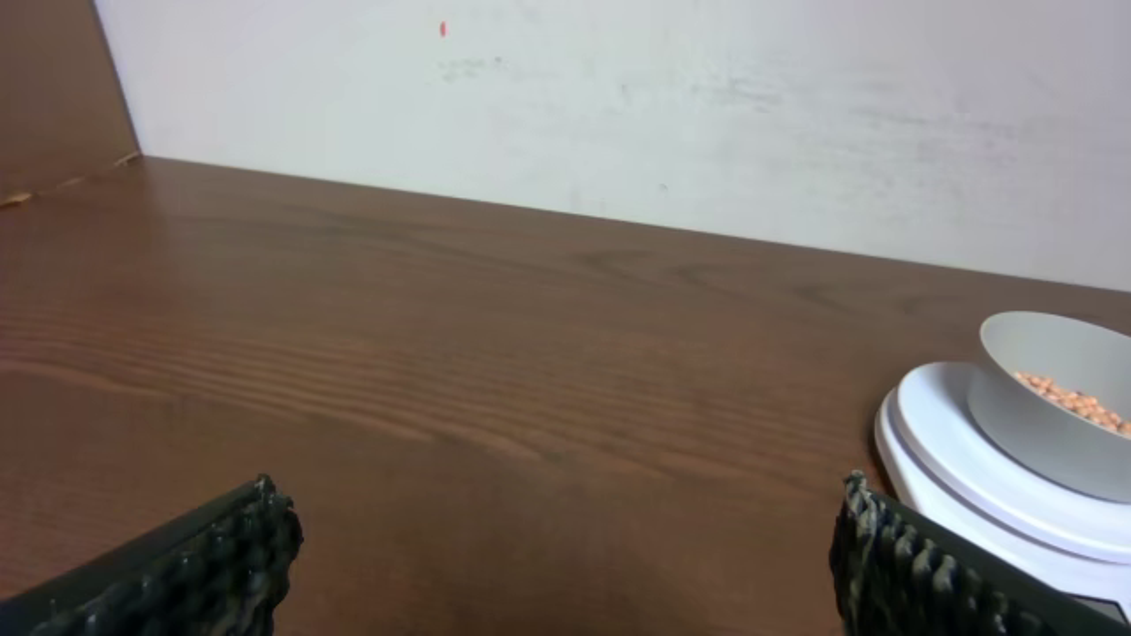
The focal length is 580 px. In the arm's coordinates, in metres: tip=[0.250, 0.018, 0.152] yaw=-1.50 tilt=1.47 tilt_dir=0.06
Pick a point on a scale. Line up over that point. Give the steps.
Scale: pixel (1050, 529)
Spot straight below the gripper: below the picture
Gap right in the picture ~ 0.246 m
Gap up in the picture ~ 0.118 m
Picture right, in the arm's axes = (cos(yaw), sin(yaw)) = (cos(-1.50), sin(-1.50)) = (0.071, -0.997)
Picture up, in the arm's axes = (-sin(yaw), cos(yaw)) = (0.997, 0.071)
Move = gap right * picture right + gap up * picture up = 0.246 * (0.071, -0.997) + 0.118 * (0.997, 0.071) = (0.135, -0.237) m
Target = tip + move = (0.250, 0.018) + (0.135, -0.237) = (0.385, -0.219) m
Length of the move = sqrt(0.135**2 + (-0.237)**2) = 0.273 m
Lined up before the move (within 0.02 m)? 0.273 >= 0.02, so no
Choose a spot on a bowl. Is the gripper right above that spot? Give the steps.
Bowl: pixel (1047, 345)
Spot straight below the gripper: below the picture
Gap right in the picture ~ 0.300 m
Gap up in the picture ~ 0.223 m
Picture right, in the arm's axes = (cos(yaw), sin(yaw)) = (cos(-1.50), sin(-1.50)) = (0.071, -0.997)
Picture up, in the arm's axes = (-sin(yaw), cos(yaw)) = (0.997, 0.071)
Move = gap right * picture right + gap up * picture up = 0.300 * (0.071, -0.997) + 0.223 * (0.997, 0.071) = (0.244, -0.283) m
Target = tip + move = (0.250, 0.018) + (0.244, -0.283) = (0.494, -0.265) m
Length of the move = sqrt(0.244**2 + (-0.283)**2) = 0.374 m
Lined up (within 0.02 m)? 0.374 >= 0.02, so no
